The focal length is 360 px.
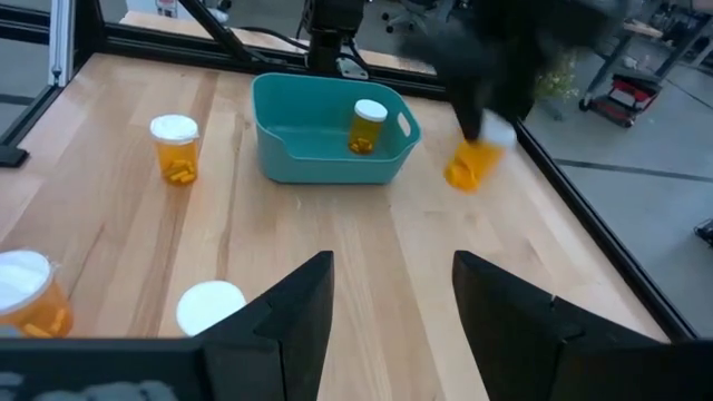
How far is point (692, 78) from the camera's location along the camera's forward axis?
4261mm

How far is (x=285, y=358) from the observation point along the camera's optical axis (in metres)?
0.061

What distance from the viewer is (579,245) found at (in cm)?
49.2

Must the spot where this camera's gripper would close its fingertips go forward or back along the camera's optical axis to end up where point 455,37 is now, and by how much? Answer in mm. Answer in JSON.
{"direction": "forward", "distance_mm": 126}

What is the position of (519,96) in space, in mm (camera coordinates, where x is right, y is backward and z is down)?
(132, -296, -87)

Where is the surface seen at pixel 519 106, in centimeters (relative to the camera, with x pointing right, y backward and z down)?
(13.7, -30.7, -8.1)

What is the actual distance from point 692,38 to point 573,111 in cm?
98.1

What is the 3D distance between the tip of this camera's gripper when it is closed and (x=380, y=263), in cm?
28.6

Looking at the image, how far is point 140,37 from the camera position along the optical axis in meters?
0.580

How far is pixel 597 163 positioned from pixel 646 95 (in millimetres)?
1117

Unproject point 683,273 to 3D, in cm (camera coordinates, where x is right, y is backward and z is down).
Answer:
(165.1, -182.1, 36.4)

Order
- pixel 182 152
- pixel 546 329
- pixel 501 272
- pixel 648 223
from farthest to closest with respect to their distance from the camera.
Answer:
pixel 648 223 → pixel 182 152 → pixel 501 272 → pixel 546 329

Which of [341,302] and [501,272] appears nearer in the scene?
[501,272]

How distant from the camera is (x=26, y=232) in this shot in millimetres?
322

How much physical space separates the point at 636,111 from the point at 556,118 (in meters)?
0.852

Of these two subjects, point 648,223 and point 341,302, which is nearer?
point 341,302

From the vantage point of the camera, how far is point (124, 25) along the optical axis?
0.582 m

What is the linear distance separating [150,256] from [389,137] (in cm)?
33.3

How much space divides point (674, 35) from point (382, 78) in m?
3.847

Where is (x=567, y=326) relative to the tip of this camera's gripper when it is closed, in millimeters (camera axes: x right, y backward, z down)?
(25, 48, 3)

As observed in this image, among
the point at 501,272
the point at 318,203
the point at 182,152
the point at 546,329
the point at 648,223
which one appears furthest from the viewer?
the point at 648,223

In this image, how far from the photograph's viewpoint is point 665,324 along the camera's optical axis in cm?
41.6

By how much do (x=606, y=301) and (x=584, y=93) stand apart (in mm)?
3342

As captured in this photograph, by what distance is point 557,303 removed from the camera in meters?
0.071

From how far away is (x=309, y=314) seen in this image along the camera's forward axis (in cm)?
7.4

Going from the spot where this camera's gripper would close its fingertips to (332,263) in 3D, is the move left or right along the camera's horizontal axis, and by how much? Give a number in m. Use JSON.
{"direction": "left", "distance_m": 0.018}
